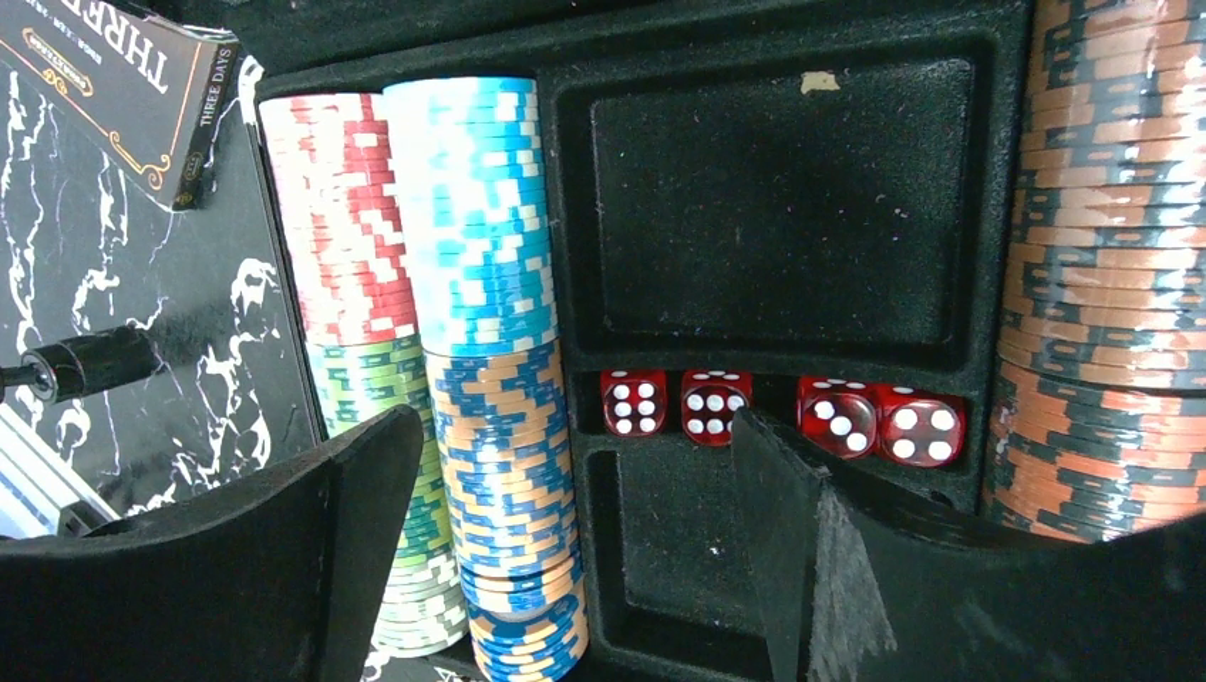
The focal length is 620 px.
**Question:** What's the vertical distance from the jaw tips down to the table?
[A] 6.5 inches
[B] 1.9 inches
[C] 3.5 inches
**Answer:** [B]

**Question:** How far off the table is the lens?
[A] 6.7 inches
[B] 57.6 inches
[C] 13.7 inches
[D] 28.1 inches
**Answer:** [A]

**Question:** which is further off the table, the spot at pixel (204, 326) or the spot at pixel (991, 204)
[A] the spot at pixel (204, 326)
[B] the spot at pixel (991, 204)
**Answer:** [B]

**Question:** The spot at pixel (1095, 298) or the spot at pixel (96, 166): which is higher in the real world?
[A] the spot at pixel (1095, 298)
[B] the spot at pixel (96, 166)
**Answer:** [A]

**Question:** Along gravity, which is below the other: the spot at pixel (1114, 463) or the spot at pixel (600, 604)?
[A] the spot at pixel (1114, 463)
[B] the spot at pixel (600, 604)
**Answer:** [B]

